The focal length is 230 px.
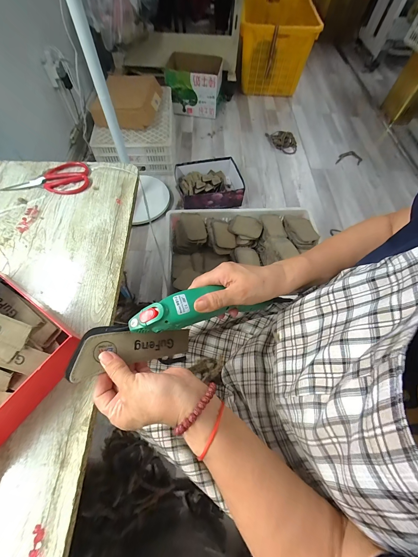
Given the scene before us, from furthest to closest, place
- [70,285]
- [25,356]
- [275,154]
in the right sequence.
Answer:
1. [275,154]
2. [70,285]
3. [25,356]

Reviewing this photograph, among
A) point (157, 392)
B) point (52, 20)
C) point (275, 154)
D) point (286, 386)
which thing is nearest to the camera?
point (157, 392)

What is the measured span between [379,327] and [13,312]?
1.486ft

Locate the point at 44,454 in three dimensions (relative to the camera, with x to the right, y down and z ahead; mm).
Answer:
(-218, 233, 304)

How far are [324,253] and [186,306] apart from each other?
8.07 inches

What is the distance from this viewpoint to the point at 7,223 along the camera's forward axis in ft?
1.611

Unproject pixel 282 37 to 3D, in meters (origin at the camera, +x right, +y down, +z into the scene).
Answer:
(0.471, -1.549, 1.472)

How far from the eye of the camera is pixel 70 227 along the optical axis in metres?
0.488

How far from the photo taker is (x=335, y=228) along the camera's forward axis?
47.57 inches

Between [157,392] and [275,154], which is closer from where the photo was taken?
[157,392]

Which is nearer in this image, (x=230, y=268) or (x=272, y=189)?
(x=230, y=268)

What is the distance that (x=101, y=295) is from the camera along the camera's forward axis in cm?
41.4

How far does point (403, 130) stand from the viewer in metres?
1.665

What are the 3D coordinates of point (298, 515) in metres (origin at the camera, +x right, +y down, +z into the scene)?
(0.080, 0.210, 0.203)

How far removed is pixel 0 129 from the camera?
1.390 m

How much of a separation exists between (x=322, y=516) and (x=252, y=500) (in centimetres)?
6.8

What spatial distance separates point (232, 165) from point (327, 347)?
129.5 centimetres

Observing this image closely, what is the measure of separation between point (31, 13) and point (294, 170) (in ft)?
4.795

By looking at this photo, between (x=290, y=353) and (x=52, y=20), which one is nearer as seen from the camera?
(x=290, y=353)

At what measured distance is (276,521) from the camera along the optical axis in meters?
0.198

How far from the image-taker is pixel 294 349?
0.274m

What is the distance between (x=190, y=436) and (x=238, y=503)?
0.228 ft

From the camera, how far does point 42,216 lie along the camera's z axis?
0.502 m
